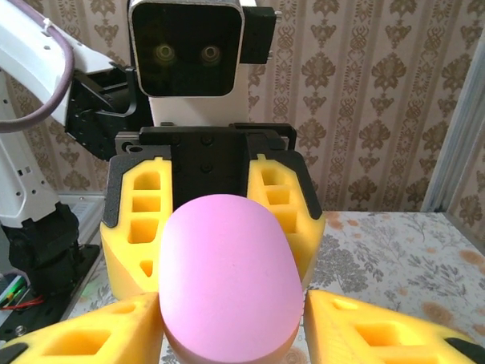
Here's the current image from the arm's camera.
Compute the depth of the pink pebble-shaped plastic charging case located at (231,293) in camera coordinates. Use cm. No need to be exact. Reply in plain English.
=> The picture puts the pink pebble-shaped plastic charging case at a depth of 8 cm.
